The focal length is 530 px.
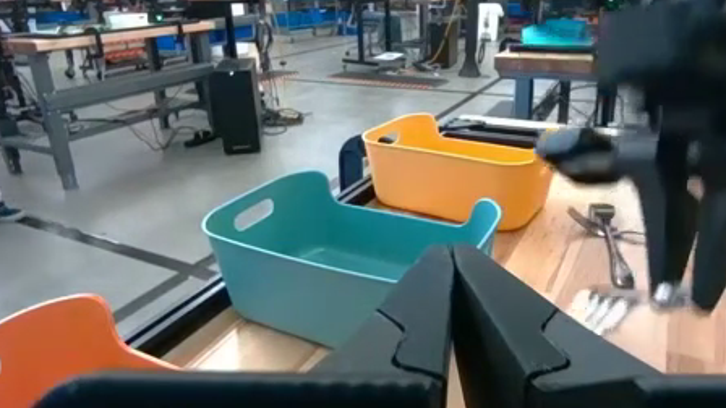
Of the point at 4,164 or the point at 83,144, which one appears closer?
the point at 4,164

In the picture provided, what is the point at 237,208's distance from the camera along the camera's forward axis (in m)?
0.429

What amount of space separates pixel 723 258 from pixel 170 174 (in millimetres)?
3461

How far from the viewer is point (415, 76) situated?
5414mm

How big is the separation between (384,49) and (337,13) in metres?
0.687

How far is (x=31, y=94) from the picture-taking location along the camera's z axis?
3.482 meters

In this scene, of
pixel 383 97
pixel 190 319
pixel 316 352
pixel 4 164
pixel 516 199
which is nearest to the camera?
pixel 316 352

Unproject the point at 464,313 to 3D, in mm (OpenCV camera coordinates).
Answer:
(16, 17, 84)

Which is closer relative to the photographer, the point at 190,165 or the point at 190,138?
the point at 190,165

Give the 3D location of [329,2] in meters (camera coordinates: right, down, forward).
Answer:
(-0.361, -2.224, 5.728)

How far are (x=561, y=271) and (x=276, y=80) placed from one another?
5563 millimetres

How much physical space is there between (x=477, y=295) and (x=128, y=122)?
4.083 m

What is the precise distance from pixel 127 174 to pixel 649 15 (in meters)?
3.610

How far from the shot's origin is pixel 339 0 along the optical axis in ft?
18.554

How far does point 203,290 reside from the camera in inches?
16.55

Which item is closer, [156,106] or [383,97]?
[156,106]

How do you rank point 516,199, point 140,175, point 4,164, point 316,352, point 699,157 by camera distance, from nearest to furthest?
point 699,157 < point 316,352 < point 516,199 < point 140,175 < point 4,164

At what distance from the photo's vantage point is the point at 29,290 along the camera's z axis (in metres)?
2.200

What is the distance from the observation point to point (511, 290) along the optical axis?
79 mm

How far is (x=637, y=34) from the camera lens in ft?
0.732

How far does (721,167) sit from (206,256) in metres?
2.310

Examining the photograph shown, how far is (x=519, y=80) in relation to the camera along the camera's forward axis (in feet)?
5.777

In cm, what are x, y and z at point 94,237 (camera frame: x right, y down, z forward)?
(-127.1, 15.5, 261.5)
